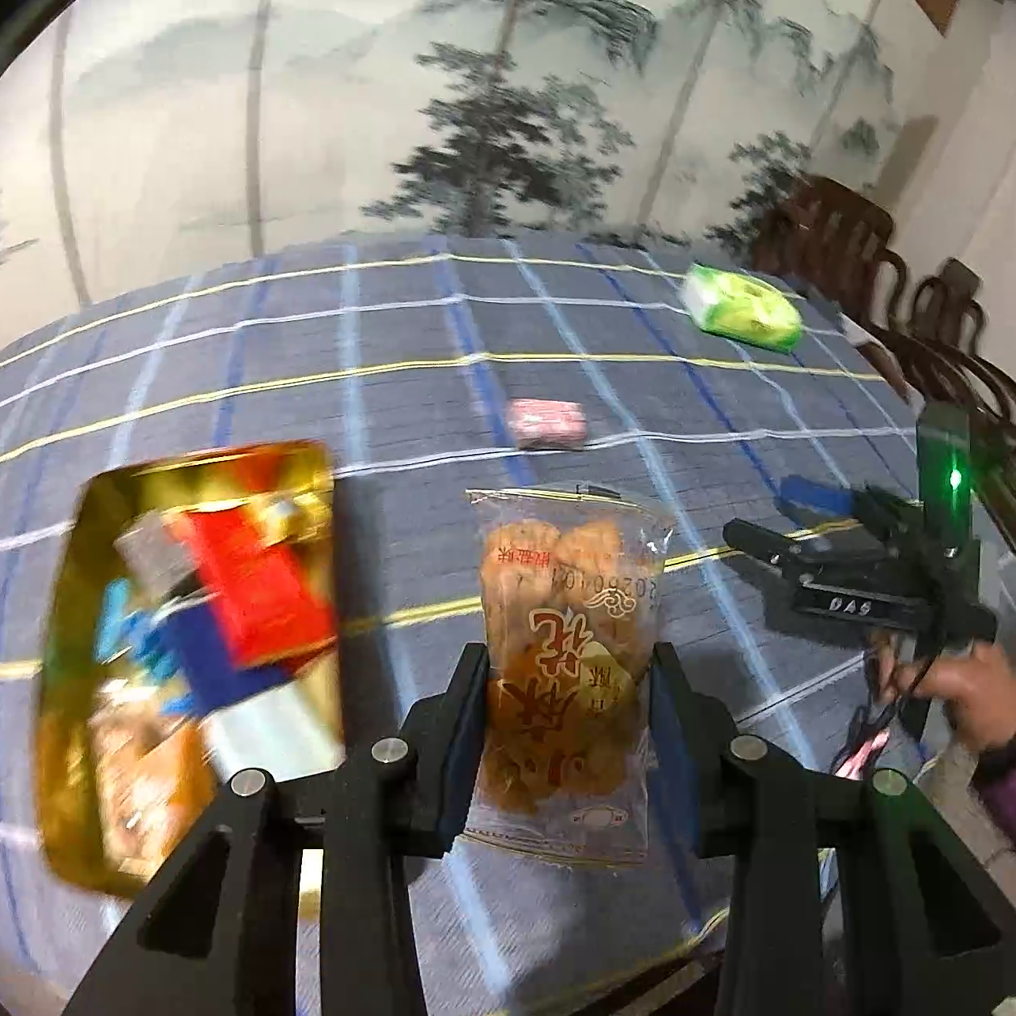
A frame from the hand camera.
Suppose a lens blur is added that grows stronger with distance from the camera. Which of the pink snack packet seen at (x=547, y=424) or the green tissue pack would be less blurred?
The pink snack packet.

If I tell a helper to swap the green tissue pack with the pink snack packet seen at (x=547, y=424), in which direction would they carry the pink snack packet seen at (x=547, y=424) across the image, left or right?
Right.

With a single light equally far from each, which of the pink snack packet seen at (x=547, y=424) or the green tissue pack would shade a tinier patch of the surface behind it?
The pink snack packet.

If the camera's view of one object were obstructed by the other after lining them up, which would be doing the obstructing, the green tissue pack or the pink snack packet seen at (x=547, y=424)?
The pink snack packet.

Someone faces the lens and wants the pink snack packet seen at (x=547, y=424). Starting from the green tissue pack, which way should they reach, their right or left?
Right.

